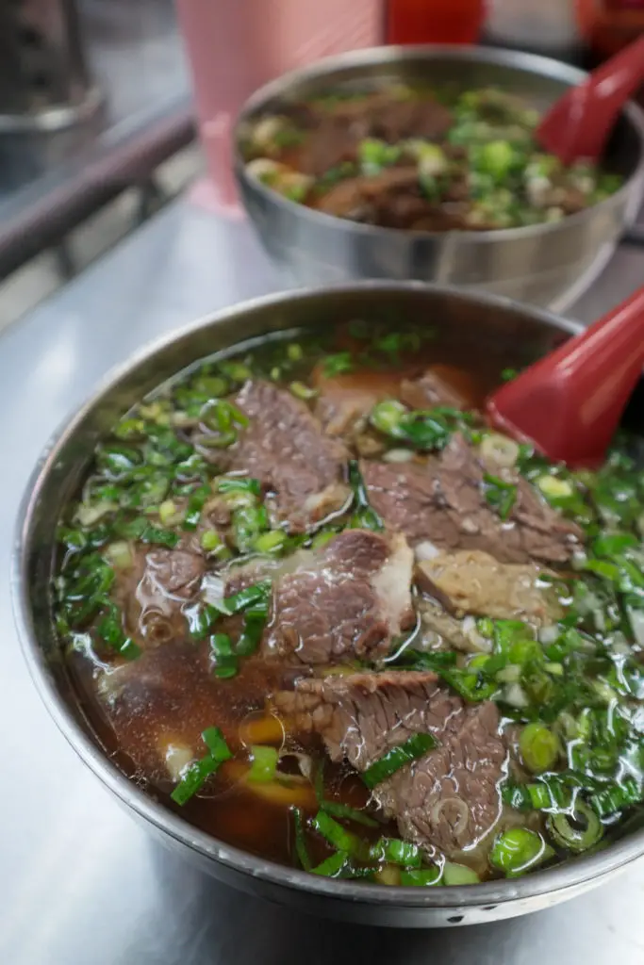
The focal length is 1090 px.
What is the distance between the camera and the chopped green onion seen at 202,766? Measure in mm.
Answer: I'd say 251 millimeters.
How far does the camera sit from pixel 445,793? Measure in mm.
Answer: That's 246 millimeters.
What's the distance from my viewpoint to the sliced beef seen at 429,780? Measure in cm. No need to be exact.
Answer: Estimated at 25 centimeters.
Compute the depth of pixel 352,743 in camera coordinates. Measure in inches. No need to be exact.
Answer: Roughly 10 inches.
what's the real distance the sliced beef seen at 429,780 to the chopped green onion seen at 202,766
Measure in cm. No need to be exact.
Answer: They're about 5 centimeters apart.
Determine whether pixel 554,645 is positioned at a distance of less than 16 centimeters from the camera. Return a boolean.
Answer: false
